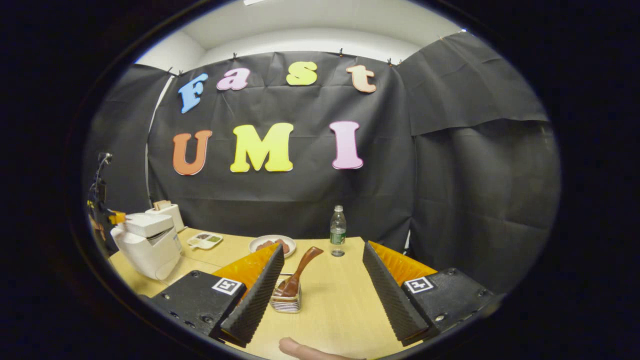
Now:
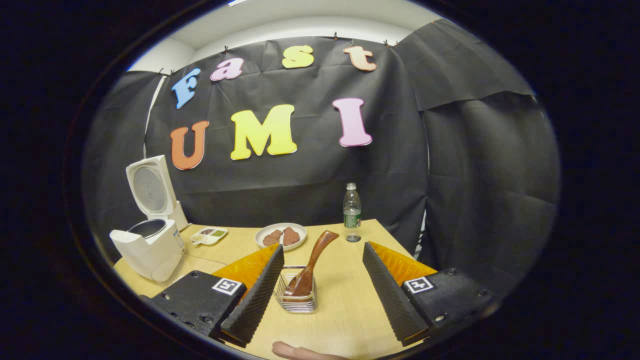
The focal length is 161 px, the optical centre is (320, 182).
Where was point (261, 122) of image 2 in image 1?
[261, 138]
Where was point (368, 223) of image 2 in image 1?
[352, 240]
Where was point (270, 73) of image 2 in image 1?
[274, 89]
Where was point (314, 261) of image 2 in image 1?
[300, 270]
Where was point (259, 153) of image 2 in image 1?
[257, 168]
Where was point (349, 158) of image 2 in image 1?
[340, 180]
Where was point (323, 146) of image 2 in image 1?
[317, 167]
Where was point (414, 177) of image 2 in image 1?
[400, 199]
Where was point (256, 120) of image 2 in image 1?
[257, 136]
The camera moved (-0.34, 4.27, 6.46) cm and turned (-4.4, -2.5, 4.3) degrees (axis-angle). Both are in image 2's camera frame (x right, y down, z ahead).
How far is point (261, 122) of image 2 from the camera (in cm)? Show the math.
In image 1: (261, 138)
Lens distortion: too large to triangulate
Depth by eye ≈ 75.3 cm
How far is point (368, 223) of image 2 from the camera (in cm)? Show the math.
In image 1: (352, 240)
Lens distortion: too large to triangulate
Depth by eye ≈ 66.9 cm
